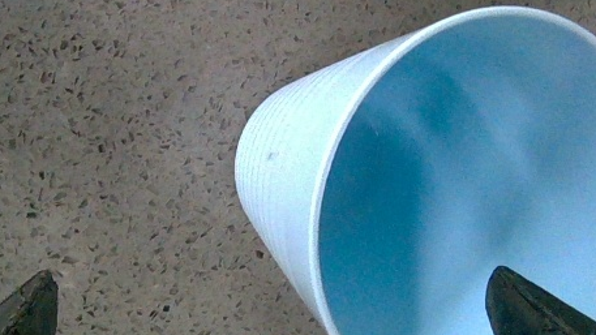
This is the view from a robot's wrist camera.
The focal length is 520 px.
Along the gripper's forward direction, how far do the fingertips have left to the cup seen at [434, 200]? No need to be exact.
Approx. 5 centimetres
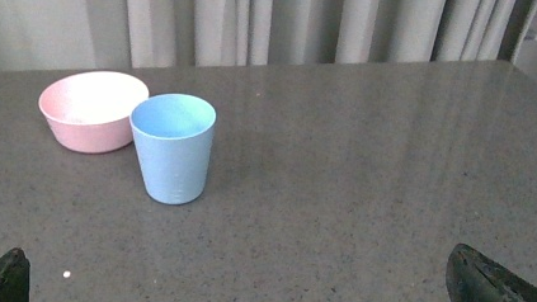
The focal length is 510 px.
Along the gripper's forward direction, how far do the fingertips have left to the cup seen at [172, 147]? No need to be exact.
Approx. 29 centimetres
